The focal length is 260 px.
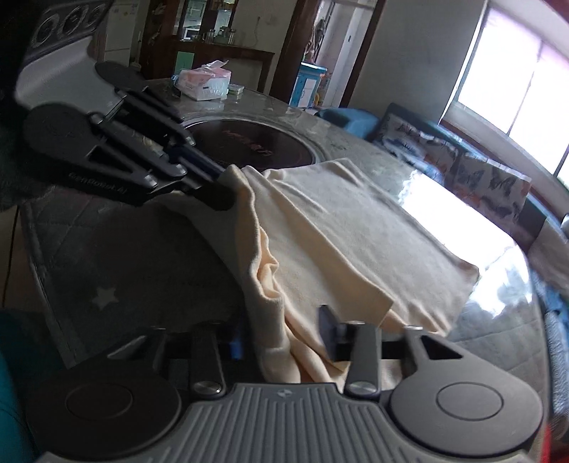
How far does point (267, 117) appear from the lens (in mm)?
544

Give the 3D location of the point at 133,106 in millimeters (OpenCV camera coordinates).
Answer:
(-106, -98, 143)

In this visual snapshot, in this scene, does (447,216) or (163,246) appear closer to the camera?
(163,246)

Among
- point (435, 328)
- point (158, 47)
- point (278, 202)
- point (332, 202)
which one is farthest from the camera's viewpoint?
point (158, 47)

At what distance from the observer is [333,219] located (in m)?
0.287

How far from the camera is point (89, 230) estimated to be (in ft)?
0.629

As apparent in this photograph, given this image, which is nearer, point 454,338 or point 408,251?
point 454,338

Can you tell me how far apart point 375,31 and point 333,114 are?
1.148 meters

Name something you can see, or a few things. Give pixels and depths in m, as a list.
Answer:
- garment (356, 227): 0.289 m
- tissue pack (205, 83): 0.519 m

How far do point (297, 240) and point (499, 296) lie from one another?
12.74 inches

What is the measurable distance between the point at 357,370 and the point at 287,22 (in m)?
2.972

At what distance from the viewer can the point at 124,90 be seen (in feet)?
0.448

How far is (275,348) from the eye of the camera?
0.130 meters

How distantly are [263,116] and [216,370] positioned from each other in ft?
1.890

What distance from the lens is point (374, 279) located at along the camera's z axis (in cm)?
23.4

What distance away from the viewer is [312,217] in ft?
0.907

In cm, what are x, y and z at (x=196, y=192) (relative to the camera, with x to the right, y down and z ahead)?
(-6.1, -3.7, 17.2)

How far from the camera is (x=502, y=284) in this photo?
1.043 feet
